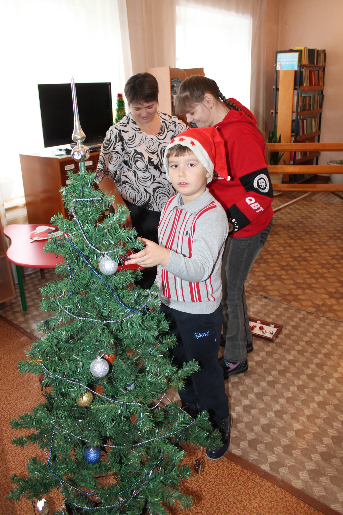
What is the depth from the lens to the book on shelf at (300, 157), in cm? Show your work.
Edges: (289, 156), (308, 156)
Actual size across the line of sight ≈ 30.0 cm
Size in the image = 308 − 289 = 19 px
Focal length ≈ 370 px
Distance from the camera = focal length × actual size ÷ size in the image = 370 × 30.0 ÷ 19 = 584.2 cm
